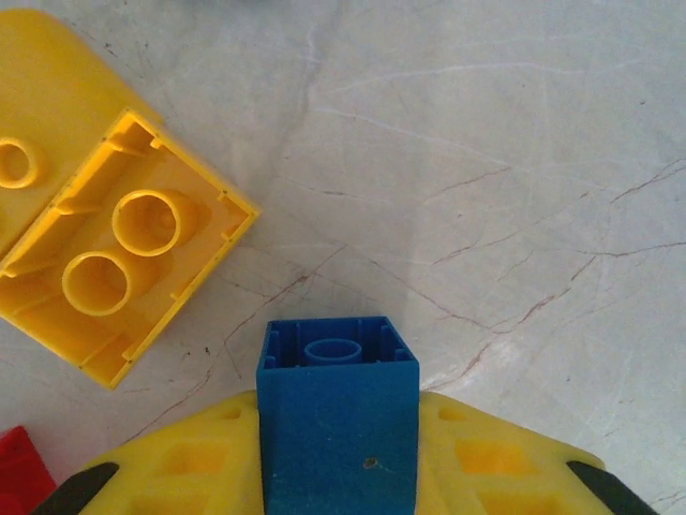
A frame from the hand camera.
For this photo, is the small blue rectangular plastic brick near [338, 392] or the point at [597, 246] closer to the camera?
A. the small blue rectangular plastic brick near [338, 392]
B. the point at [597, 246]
A.
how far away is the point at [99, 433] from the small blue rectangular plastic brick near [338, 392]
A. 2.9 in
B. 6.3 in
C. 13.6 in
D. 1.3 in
A.
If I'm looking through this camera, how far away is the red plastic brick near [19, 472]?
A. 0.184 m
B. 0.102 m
B.
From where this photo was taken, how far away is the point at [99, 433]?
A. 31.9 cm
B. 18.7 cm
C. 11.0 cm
C.
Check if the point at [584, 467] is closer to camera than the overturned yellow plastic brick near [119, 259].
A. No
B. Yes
B.
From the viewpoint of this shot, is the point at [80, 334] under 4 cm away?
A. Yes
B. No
B.
